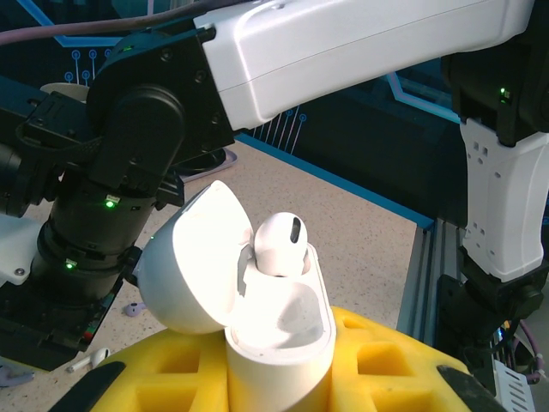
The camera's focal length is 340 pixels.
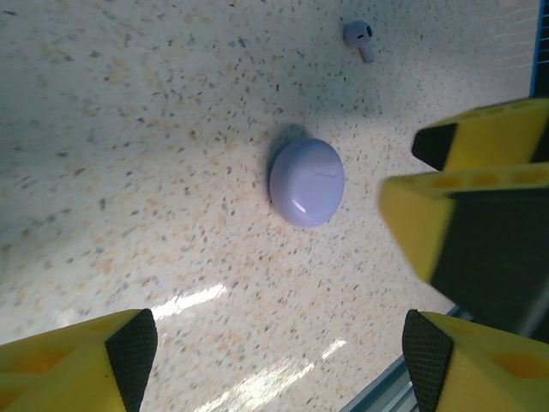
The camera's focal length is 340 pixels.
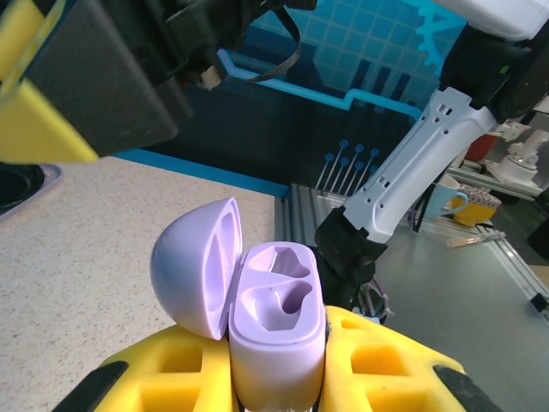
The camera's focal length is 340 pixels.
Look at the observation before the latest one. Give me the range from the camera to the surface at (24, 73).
From the lens, the surface at (24, 73) is about 10.5 centimetres away.
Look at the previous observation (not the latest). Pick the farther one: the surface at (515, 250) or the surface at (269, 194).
From the camera's viewpoint, the farther of the surface at (515, 250) and the surface at (269, 194) is the surface at (269, 194).
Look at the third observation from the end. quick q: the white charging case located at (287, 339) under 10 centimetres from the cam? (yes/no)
Yes
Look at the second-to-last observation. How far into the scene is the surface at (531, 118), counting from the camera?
The camera sees the surface at (531, 118) at a depth of 15.4 centimetres.
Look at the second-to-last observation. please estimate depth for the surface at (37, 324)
The surface at (37, 324) is at a depth of 11.6 centimetres.
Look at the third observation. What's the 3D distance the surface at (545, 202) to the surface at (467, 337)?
Taking depth into account, the surface at (545, 202) and the surface at (467, 337) are 372.8 centimetres apart.
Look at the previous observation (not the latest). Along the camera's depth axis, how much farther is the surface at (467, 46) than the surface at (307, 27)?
The depth gap between the surface at (307, 27) and the farther surface at (467, 46) is 15.4 centimetres.
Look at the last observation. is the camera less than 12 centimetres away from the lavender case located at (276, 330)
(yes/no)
Yes
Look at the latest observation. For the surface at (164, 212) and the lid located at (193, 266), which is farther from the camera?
Of the surface at (164, 212) and the lid located at (193, 266), the one sitting further away is the surface at (164, 212).
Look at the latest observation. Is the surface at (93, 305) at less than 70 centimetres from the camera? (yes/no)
Yes
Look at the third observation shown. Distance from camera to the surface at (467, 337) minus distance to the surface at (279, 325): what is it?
Seen from the camera, the surface at (467, 337) lies further off than the surface at (279, 325) by about 47.6 centimetres.
